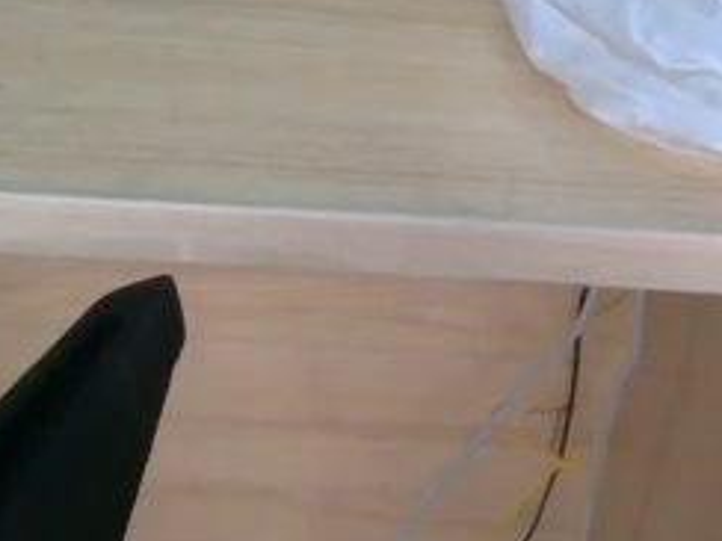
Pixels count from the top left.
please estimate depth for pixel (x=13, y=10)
roughly 326mm
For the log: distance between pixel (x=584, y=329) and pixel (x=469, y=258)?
roughly 644mm
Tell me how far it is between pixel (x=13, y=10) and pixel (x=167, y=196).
roughly 117mm
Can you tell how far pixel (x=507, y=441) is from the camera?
roughly 964mm
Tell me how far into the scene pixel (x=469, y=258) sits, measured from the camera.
roughly 237mm
